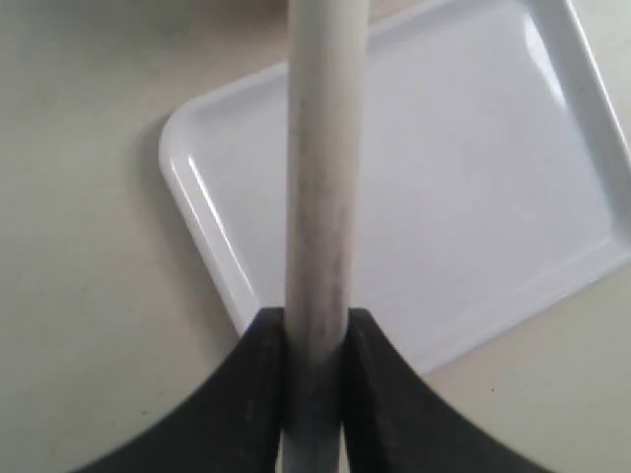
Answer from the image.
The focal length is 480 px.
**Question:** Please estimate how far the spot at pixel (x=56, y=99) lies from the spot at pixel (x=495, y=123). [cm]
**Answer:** Looks like 25.0 centimeters.

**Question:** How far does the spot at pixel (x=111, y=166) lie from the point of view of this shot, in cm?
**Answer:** I'd say 26.3 centimeters.

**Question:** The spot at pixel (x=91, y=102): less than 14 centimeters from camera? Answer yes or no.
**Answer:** no

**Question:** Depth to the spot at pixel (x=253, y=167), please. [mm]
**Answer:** Roughly 274 millimeters from the viewpoint.

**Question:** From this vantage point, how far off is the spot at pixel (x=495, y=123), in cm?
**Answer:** That's 29.8 centimeters.

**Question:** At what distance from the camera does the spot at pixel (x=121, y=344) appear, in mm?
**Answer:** Approximately 264 millimeters.

